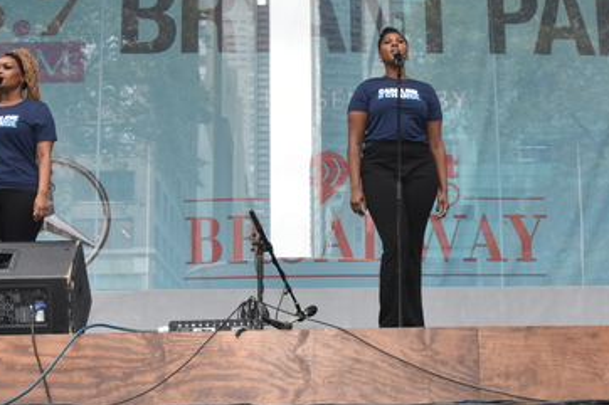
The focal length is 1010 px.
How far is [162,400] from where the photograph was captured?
2752 millimetres

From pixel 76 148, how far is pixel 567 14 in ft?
8.99

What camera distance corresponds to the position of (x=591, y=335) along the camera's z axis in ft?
9.03

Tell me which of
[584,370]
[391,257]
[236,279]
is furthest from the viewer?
[236,279]

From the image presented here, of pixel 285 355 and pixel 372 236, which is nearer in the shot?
pixel 285 355

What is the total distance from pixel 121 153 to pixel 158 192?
0.28 m

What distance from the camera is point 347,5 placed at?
18.1 feet

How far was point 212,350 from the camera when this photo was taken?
2776 mm

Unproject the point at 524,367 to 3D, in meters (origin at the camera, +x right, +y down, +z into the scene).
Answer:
(0.60, 0.45, 2.76)

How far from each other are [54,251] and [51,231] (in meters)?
2.09

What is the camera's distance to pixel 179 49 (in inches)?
214

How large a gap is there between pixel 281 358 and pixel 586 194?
293 centimetres

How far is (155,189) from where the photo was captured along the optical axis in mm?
5273

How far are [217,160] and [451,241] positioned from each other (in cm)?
129

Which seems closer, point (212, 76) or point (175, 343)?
point (175, 343)

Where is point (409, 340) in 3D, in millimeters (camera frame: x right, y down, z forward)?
(292, 383, 2800)

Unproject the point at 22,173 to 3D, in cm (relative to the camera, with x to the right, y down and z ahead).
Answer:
(-110, -11, 403)

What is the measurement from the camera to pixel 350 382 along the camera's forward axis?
278 centimetres

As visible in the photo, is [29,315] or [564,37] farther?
[564,37]

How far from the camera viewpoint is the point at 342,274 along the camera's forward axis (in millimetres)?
5183

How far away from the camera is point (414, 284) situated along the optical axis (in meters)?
3.67

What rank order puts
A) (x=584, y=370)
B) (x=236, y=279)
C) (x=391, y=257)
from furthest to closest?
(x=236, y=279) → (x=391, y=257) → (x=584, y=370)

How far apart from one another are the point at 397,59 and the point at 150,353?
62.5 inches
